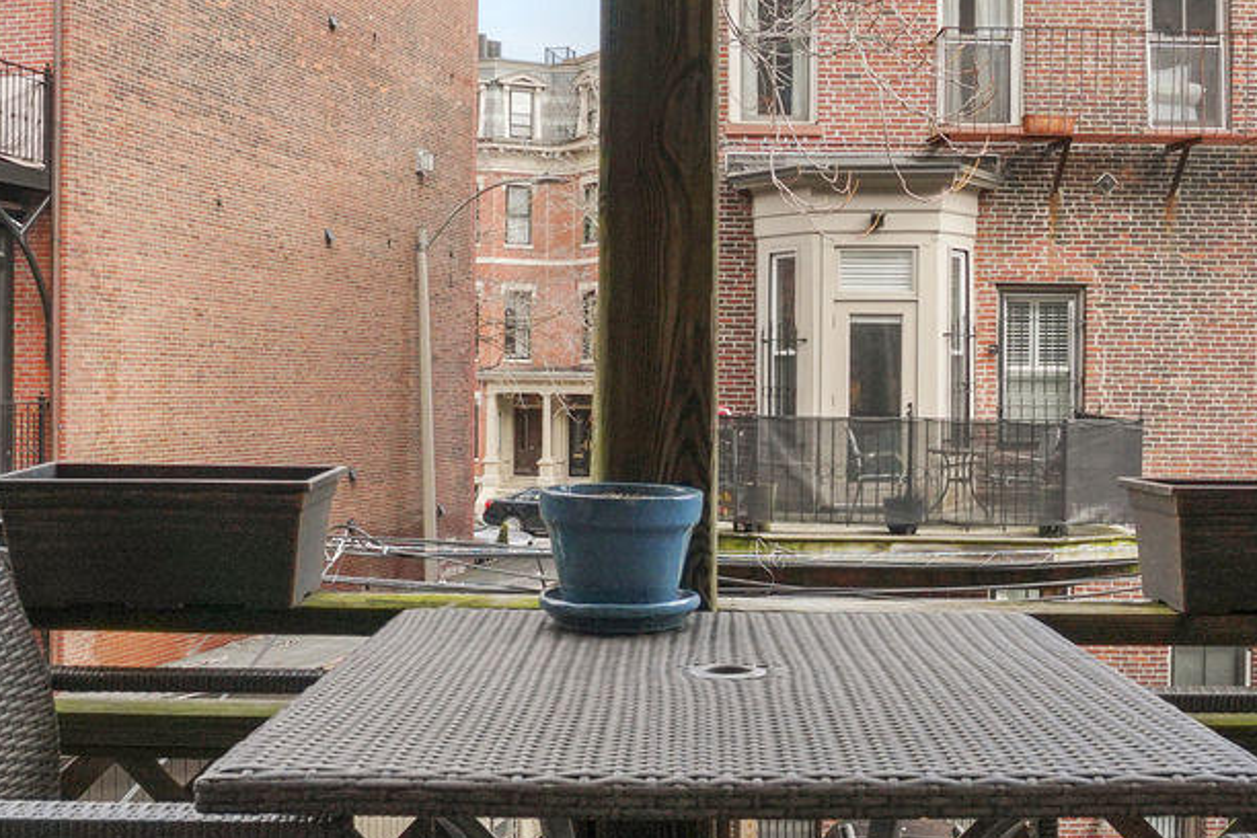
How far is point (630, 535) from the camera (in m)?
1.510
